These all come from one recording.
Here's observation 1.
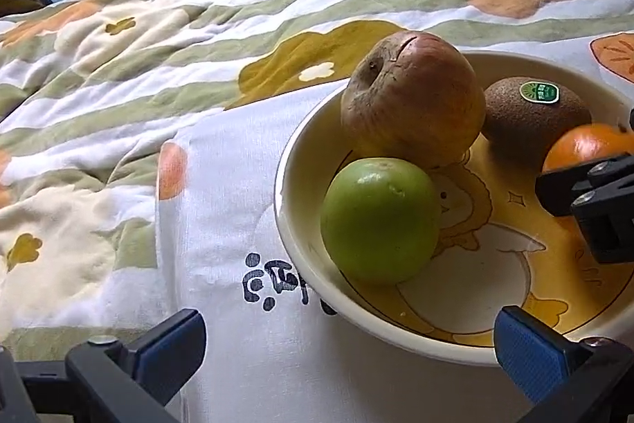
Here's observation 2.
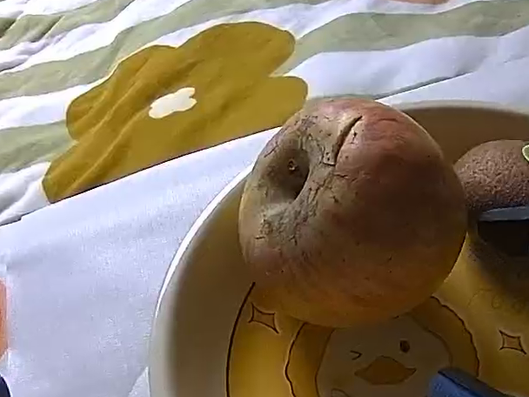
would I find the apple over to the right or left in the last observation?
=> Right.
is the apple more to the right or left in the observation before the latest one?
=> Right.
